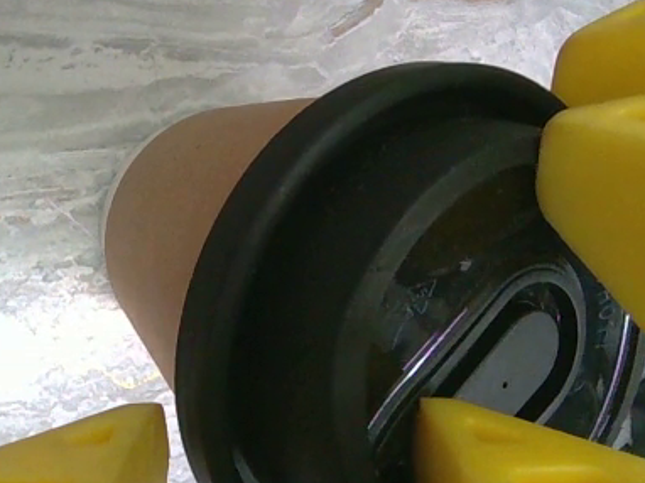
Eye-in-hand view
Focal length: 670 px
Prompt: How far does the coffee cup near (294, 291) lie from the point of view of this shot in centimetres?
Response: Approximately 8.5 cm.

Prompt: sideways offset the coffee cup near (294, 291) vs gripper
Give it in centimetres.
Response: Right by 0.1 cm.

Prompt: Based on the hand-eye camera, up or down to aim at the coffee cup near (294, 291)?
Response: Up.

